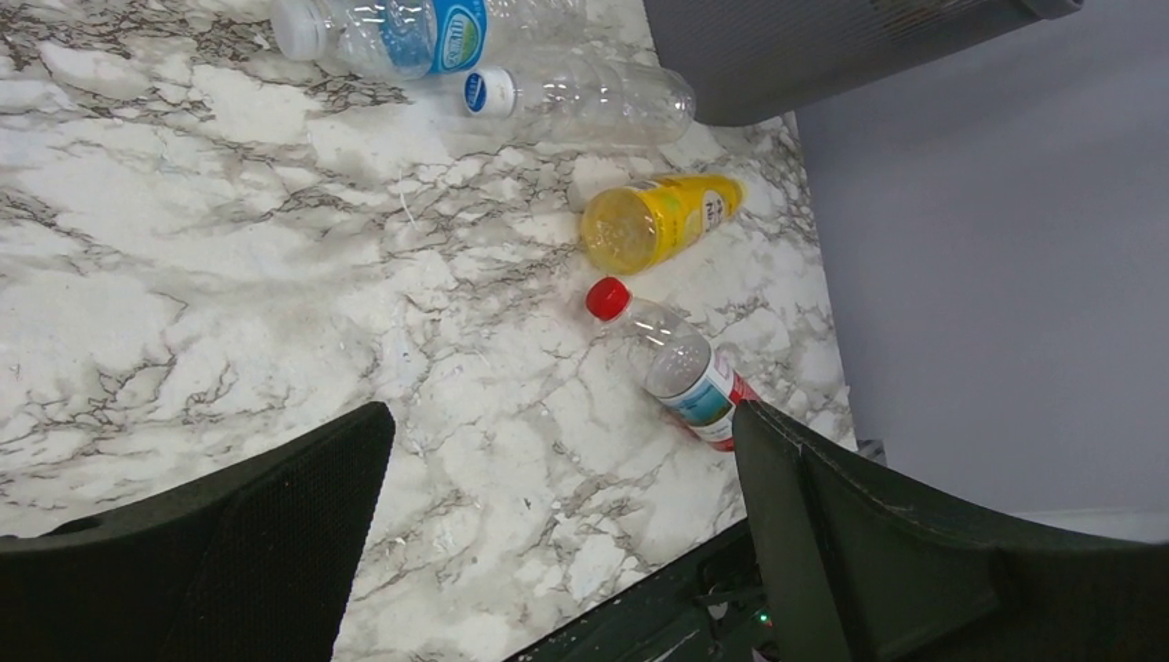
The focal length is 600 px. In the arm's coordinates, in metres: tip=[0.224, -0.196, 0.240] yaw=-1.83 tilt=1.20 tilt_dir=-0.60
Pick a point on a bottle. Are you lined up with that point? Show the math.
Bottle: at (684, 373)
Spot straight below the gripper: (290, 436)
Error right in the picture ≈ 0.272 m
Error up in the picture ≈ 0.055 m
Picture right, in the arm's axes = (cos(yaw), sin(yaw)) = (cos(-1.83), sin(-1.83)) = (-0.256, -0.967)
Picture up, in the arm's axes = (-sin(yaw), cos(yaw)) = (0.967, -0.256)
Move = error right · picture right + error up · picture up = 0.272 · (-0.256, -0.967) + 0.055 · (0.967, -0.256) = (-0.016, -0.277) m
Goal = tip + move = (0.224, -0.196) + (-0.016, -0.277) = (0.208, -0.473) m
Distance to move = √((-0.016)² + (-0.277)²) = 0.277 m
Lined up (within 0.02 m)? 0.277 ≥ 0.02, so no
